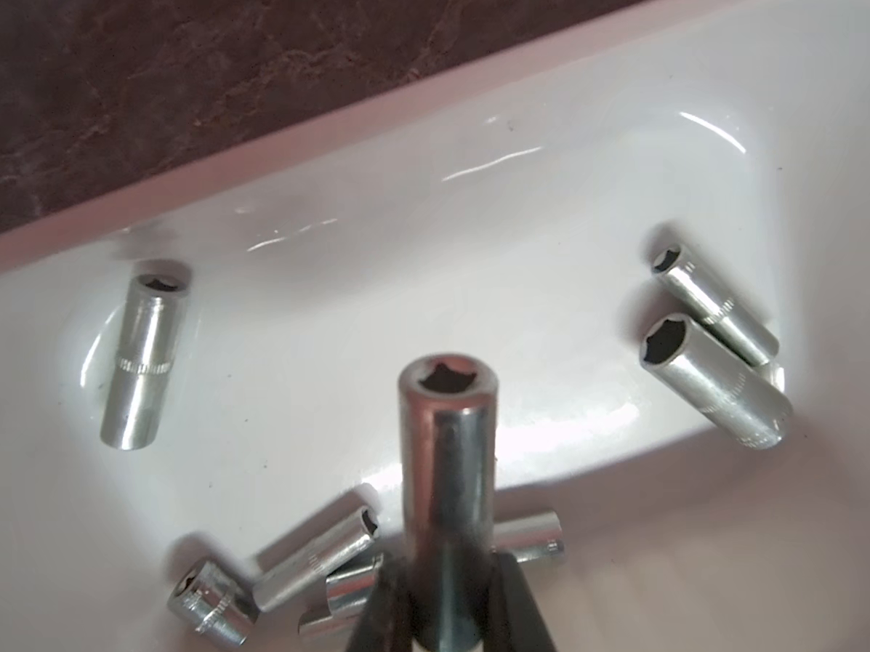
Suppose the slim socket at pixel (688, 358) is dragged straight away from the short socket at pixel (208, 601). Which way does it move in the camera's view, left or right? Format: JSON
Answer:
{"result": "right"}
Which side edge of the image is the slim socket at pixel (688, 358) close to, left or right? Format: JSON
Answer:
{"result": "right"}
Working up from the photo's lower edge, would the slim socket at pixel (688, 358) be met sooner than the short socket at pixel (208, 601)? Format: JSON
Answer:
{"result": "no"}
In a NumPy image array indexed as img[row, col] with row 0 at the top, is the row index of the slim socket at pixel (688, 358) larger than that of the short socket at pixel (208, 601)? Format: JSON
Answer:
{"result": "no"}
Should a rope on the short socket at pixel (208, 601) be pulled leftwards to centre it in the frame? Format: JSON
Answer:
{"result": "no"}
